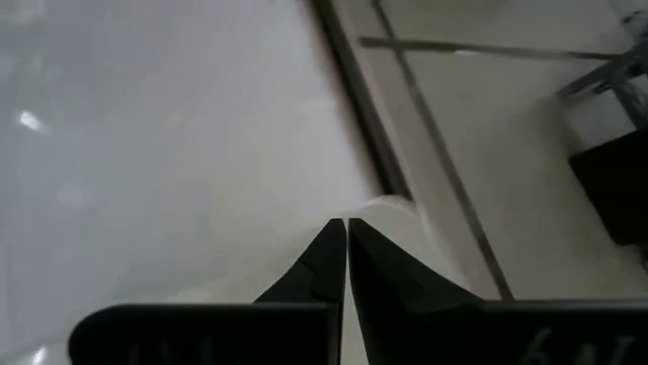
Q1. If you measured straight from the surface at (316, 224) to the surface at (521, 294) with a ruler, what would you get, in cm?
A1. 162.7 cm

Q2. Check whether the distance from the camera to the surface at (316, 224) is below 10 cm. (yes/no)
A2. no

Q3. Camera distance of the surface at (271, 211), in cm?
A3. 25.1 cm

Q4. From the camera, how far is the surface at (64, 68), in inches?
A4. 8.8 in

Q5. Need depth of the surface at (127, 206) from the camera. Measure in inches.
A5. 8.3 in

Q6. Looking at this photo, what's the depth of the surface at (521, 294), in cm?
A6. 150.5 cm

